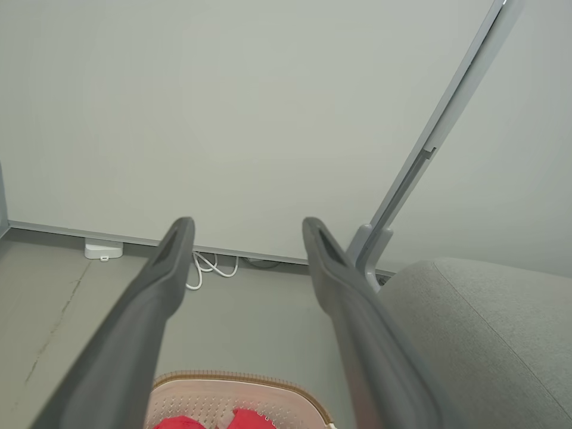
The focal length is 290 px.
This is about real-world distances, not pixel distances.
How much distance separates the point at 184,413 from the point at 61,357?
0.886 ft

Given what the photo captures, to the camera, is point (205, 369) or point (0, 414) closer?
point (0, 414)

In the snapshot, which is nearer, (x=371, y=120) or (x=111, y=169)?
(x=111, y=169)

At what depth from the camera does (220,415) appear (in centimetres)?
47.5

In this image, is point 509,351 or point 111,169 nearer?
point 509,351

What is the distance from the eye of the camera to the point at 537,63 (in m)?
0.73

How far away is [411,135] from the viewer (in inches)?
30.03

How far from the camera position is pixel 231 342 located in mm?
671

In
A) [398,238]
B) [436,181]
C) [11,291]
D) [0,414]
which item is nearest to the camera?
[0,414]

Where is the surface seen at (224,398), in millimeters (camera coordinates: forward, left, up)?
(459, 97, -295)

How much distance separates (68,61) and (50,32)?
5.3 cm

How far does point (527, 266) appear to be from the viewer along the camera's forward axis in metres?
1.22

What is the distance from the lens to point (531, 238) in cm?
112.9

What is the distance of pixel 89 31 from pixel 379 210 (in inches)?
32.02

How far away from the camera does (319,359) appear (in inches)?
28.39

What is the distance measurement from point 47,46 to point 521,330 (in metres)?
0.93

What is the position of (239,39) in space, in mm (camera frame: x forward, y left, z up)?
(548, 89, 345)

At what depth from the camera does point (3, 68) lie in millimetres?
467

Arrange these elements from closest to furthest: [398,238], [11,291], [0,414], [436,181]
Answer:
[0,414] → [11,291] → [436,181] → [398,238]

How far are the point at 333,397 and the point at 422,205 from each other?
1.910 ft

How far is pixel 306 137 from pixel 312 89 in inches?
4.30

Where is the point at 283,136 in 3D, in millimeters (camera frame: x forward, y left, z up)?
(680, 5, 184)

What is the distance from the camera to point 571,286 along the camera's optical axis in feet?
2.15
